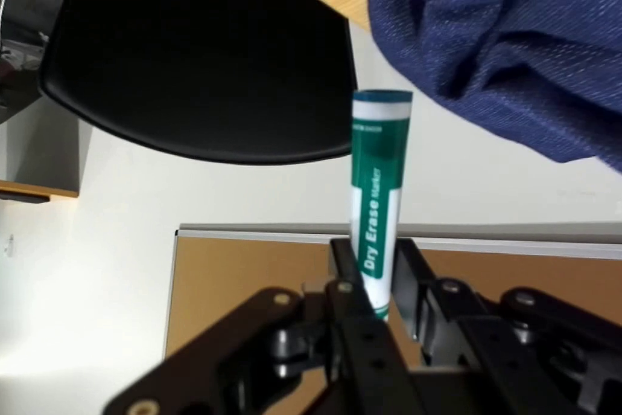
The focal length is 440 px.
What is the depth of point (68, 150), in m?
2.084
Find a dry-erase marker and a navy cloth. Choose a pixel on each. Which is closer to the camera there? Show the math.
Dry-erase marker: pixel (379, 176), depth ≈ 14.2 cm
Navy cloth: pixel (546, 79), depth ≈ 29.2 cm
Depths: 14.2 < 29.2
Closer to the camera: dry-erase marker
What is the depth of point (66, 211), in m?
2.029
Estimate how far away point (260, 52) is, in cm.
69.5
